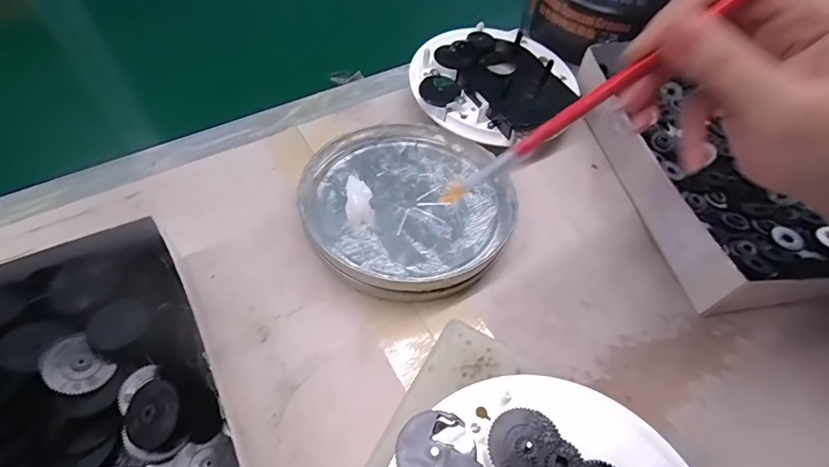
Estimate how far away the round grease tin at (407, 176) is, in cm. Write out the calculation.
Edges: (298, 205), (519, 205)
Physical size ≈ 13.9 cm
Size in the image = 519 - 298 = 221 px
Focal length ≈ 430 px
Distance = focal length × physical size / size in the image = 430 × 13.9 / 221 = 27.0 cm
